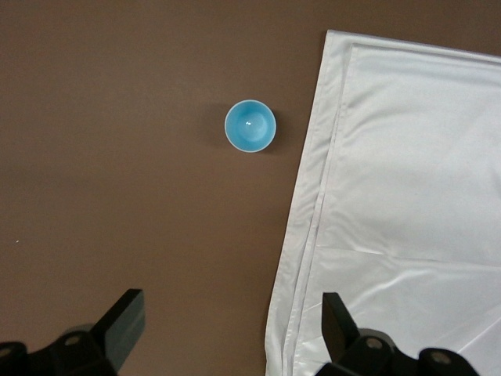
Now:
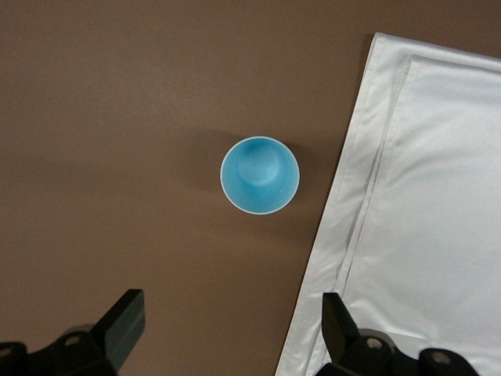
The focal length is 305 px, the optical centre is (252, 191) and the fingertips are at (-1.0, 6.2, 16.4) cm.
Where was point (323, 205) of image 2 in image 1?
[300, 154]
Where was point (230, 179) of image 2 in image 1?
[231, 130]
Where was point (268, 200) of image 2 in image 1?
[257, 143]
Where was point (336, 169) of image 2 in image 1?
[307, 127]
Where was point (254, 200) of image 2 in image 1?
[248, 145]
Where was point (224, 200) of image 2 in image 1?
[229, 151]
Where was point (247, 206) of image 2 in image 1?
[243, 147]
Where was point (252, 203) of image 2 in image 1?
[246, 146]
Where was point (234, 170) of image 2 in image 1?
[234, 124]
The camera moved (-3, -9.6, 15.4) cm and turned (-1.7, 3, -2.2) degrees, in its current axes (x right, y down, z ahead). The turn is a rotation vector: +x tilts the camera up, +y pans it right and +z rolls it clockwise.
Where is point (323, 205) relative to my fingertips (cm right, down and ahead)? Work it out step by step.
Same point in image 1: (300, 154)
Lens distortion: small
With the camera's turn undone = (300, 154) rotated by (1.7, -3, 2.2) degrees = (285, 147)
Shift in y = 147 - 205 = -58 px
Pixels from centre = 147 - 191 = -44 px
Depth = (focal length * move down - pixels from centre * move ahead) / shift = (305 * (-9.6) - (-44) * 15.4) / (-58) = (-2928 - (-677.6)) / (-58) = -2250.4 / (-58) = 38.8 cm
Right of the camera = (x - centre x) * depth / focal length = (323 - 252) * 38.8 / 305 = 9.0 cm
Down from the camera = (y - centre y) * depth / focal length = (205 - 191) * 38.8 / 305 = 1.8 cm
Offset = (right, down, depth) - fingertips = (9.0, 1.8, 38.8) - (-1.0, 6.2, 16.4) = (10.0, -4.4, 22.4) cm
Between the fingers? no
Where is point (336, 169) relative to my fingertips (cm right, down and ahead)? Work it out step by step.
Same point in image 1: (307, 127)
Lens distortion: small
With the camera's turn undone = (307, 127) rotated by (1.7, -3, 2.2) degrees = (294, 120)
Shift in y = 120 - 169 = -49 px
Pixels from centre = 120 - 191 = -71 px
Depth = (focal length * move down - pixels from centre * move ahead) / shift = (305 * (-9.6) - (-71) * 15.4) / (-49) = (-2928 - (-1093.4)) / (-49) = -1834.6 / (-49) = 37.4 cm
Right of the camera = (x - centre x) * depth / focal length = (336 - 252) * 37.4 / 305 = 10.3 cm
Down from the camera = (y - centre y) * depth / focal length = (169 - 191) * 37.4 / 305 = -2.7 cm
Offset = (right, down, depth) - fingertips = (10.3, -2.7, 37.4) - (-1.0, 6.2, 16.4) = (11.3, -8.9, 21.0) cm
Between the fingers? no
